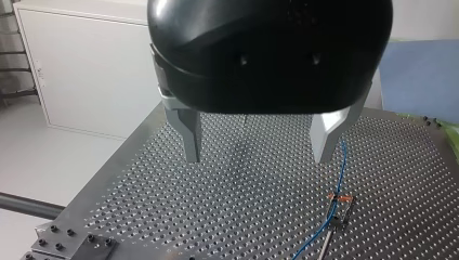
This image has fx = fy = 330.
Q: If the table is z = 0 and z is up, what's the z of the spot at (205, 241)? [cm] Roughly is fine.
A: roughly 0 cm
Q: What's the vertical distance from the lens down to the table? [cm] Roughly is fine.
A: roughly 46 cm
